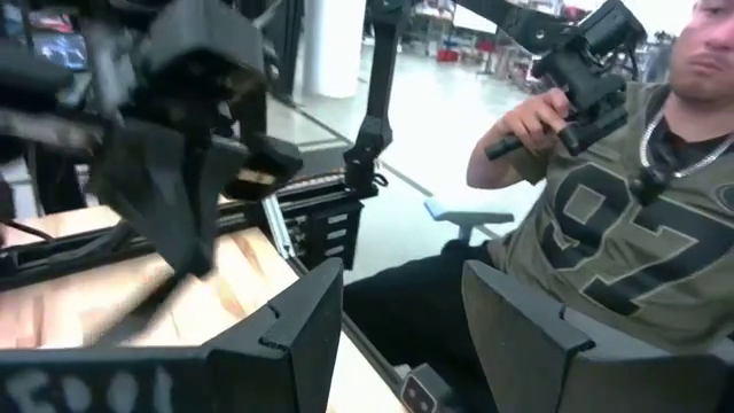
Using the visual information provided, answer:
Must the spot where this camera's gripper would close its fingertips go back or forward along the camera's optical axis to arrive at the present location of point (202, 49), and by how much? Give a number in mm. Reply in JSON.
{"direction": "forward", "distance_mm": 73}

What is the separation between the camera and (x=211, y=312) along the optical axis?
0.496 m

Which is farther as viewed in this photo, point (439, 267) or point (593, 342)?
point (439, 267)

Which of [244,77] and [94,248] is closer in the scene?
[244,77]

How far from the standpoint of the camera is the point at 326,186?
803 mm

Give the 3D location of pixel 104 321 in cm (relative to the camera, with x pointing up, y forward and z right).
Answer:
(-14.0, 46.2, -33.3)

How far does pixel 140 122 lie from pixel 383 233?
2.031 meters

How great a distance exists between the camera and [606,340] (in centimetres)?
6.2

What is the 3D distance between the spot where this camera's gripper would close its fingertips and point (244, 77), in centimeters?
16.0

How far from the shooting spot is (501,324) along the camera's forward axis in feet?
0.264

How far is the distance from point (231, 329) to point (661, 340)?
835 millimetres

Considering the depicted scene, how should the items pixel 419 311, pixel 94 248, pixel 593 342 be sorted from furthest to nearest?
pixel 419 311 > pixel 94 248 > pixel 593 342

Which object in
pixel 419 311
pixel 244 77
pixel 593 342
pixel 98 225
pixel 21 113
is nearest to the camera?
pixel 593 342

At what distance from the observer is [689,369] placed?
3.9 cm

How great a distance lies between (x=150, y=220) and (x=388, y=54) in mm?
564

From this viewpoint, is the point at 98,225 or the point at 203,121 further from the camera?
the point at 98,225

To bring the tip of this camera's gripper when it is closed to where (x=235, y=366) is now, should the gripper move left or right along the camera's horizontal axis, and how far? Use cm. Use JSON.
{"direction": "left", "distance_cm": 2.5}

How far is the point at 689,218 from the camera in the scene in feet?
1.865

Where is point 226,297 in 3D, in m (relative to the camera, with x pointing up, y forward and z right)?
(-0.124, 0.523, -0.203)

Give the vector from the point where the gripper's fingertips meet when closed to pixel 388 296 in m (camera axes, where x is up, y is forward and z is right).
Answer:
(-0.159, 0.655, 0.027)

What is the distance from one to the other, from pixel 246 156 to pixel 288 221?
1.671 ft

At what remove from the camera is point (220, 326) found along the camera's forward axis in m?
0.480

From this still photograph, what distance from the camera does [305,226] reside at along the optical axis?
757 mm

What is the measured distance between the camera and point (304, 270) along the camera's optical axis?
0.590 metres

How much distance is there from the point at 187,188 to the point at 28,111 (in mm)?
74

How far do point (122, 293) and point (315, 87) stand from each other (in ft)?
12.699

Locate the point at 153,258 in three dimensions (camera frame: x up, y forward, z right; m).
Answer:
(-0.075, 0.571, -0.336)
